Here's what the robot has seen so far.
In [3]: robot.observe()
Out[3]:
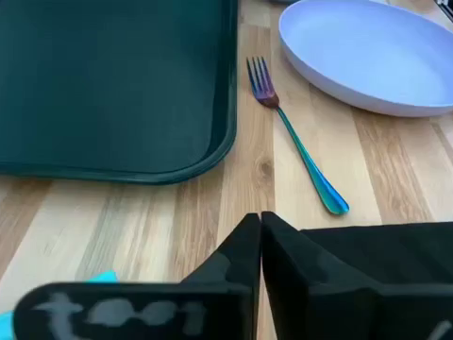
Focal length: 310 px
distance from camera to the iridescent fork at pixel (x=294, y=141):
29 cm.
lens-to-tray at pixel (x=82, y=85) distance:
31 cm.
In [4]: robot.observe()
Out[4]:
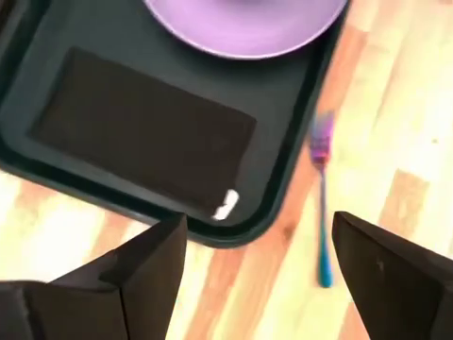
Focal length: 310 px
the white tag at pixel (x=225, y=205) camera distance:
34 cm.
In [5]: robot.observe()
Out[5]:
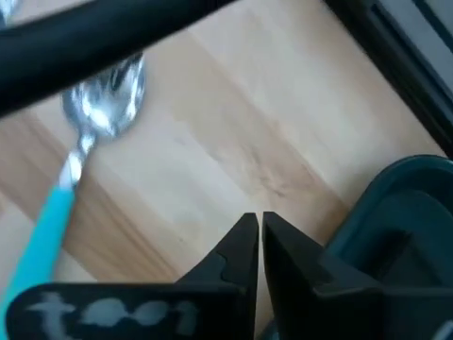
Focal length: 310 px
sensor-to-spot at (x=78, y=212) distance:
16 cm.
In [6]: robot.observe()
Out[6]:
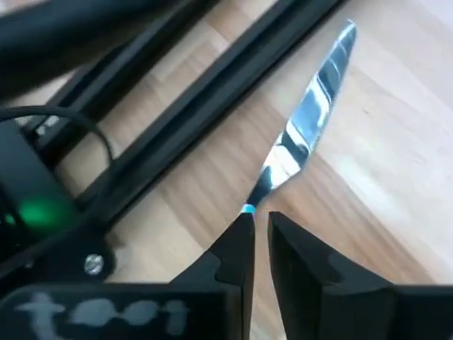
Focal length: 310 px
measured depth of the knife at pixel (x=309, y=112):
16 cm.
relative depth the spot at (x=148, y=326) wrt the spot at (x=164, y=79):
-15 cm.
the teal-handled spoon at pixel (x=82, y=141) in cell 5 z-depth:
16 cm.
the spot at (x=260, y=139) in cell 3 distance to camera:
29 cm.
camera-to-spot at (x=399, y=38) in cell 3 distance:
43 cm.
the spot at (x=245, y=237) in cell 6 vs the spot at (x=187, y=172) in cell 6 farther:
The spot at (x=187, y=172) in cell 6.
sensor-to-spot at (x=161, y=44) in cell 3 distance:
37 cm.
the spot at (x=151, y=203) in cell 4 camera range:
34 cm.
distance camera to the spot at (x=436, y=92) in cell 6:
15 cm.
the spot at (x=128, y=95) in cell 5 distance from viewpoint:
16 cm.
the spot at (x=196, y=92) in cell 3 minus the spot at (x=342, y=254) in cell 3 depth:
10 cm.
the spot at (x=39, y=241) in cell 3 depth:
21 cm.
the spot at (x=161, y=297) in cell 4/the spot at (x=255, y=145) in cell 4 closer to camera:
The spot at (x=161, y=297) in cell 4.
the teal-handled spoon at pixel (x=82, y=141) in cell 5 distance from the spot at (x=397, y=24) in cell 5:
22 cm.
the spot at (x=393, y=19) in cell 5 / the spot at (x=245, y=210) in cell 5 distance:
17 cm.
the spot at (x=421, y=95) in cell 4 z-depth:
37 cm.
